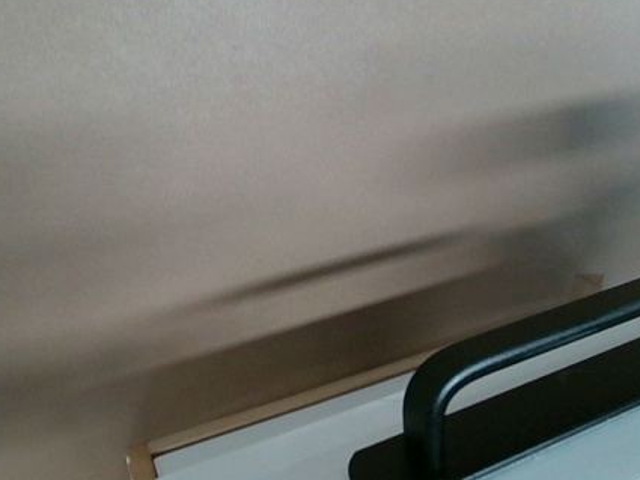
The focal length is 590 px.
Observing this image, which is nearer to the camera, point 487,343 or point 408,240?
point 487,343

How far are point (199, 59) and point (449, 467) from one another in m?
0.210

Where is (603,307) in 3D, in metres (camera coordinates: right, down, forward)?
(0.123, 0.030, 0.257)

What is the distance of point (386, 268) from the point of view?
0.343 meters

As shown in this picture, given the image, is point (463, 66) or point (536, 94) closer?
point (463, 66)

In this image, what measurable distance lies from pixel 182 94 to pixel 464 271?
0.203 m

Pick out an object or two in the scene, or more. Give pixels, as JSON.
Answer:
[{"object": "handle", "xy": [565, 358]}]

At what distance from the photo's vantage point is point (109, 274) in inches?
10.82

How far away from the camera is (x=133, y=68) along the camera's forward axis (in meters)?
0.257

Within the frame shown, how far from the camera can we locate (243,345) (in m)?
0.315

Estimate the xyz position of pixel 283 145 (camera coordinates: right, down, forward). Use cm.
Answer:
(-1.8, -4.7, 29.6)

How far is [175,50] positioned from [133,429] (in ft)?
0.629

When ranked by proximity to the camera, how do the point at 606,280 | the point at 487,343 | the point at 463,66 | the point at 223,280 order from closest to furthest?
the point at 487,343, the point at 223,280, the point at 463,66, the point at 606,280

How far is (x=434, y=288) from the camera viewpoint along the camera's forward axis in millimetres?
363

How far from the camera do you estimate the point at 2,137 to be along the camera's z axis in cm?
24.1

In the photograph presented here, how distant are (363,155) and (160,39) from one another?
11.8 centimetres

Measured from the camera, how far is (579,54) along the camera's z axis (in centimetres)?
36.3

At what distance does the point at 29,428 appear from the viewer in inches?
10.87
